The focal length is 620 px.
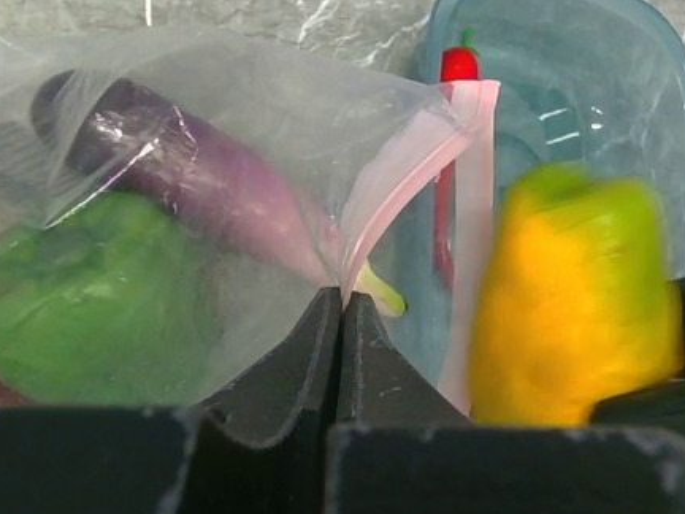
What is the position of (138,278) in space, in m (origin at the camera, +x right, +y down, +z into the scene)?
(-0.085, 0.009, 0.264)

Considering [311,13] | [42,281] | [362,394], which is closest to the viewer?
[362,394]

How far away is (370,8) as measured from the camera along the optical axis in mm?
404

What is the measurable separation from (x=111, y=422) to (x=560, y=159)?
489mm

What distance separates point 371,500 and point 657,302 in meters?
0.160

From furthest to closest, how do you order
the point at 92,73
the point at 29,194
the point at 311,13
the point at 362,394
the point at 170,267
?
the point at 311,13 > the point at 92,73 > the point at 29,194 > the point at 170,267 > the point at 362,394

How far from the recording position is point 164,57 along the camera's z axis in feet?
1.114

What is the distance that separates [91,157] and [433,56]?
0.615ft

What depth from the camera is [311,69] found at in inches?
14.94

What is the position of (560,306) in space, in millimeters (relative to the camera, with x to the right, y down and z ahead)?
(59, 13, 165)

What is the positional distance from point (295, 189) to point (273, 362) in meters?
0.172

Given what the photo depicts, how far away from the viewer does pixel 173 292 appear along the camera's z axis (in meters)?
0.273

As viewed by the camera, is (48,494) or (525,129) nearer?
(48,494)

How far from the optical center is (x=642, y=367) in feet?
0.534

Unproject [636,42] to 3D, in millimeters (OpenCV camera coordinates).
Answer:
(254, -185, 513)

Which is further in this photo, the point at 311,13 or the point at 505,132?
the point at 505,132

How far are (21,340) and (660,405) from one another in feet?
0.735

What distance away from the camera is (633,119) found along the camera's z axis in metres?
0.524

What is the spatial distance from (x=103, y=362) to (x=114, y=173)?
0.311 feet

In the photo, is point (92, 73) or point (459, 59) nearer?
point (92, 73)

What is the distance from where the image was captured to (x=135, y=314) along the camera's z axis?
0.262 m

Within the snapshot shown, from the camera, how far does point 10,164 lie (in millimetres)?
302

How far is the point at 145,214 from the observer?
0.928 ft
